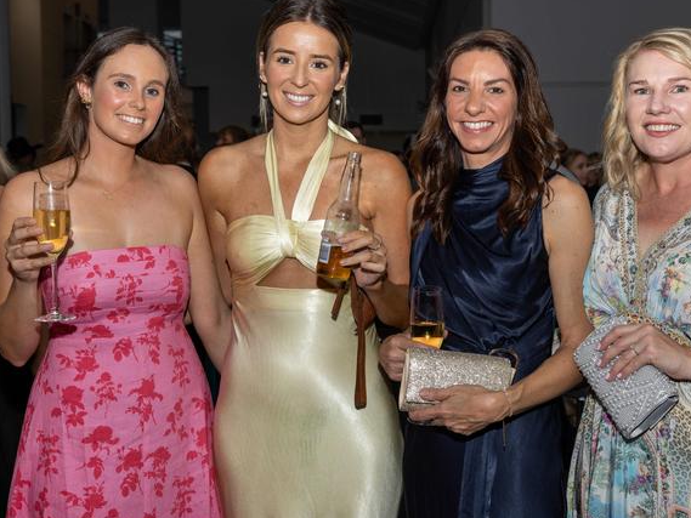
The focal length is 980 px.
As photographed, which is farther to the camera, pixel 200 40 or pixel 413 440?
pixel 200 40

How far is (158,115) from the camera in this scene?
301cm

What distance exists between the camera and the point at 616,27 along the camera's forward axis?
10.8 metres

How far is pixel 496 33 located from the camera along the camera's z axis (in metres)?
2.68

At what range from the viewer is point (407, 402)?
2486 millimetres

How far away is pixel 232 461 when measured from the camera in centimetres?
295

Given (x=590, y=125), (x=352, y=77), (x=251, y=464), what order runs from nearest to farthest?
(x=251, y=464)
(x=590, y=125)
(x=352, y=77)

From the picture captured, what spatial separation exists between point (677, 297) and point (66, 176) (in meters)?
1.79

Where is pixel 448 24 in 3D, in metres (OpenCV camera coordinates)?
(1.64, -3.72, 15.52)

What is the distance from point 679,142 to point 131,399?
1684mm

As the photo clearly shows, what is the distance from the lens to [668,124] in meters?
2.55

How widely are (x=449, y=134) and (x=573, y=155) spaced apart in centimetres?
606

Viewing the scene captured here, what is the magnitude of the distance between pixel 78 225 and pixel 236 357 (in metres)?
0.62

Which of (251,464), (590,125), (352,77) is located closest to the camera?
(251,464)

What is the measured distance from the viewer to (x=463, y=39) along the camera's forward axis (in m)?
2.73

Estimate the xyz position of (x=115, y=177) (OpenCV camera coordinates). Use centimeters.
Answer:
(-71, -25, 304)

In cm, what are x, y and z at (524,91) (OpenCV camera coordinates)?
(49, -46, 270)

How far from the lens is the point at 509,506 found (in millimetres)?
2613

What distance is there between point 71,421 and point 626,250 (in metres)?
1.62

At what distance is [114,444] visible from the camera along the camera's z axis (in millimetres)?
2839

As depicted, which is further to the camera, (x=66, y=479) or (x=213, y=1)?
(x=213, y=1)

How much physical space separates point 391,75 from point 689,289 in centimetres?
2207

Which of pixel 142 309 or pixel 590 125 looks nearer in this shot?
pixel 142 309
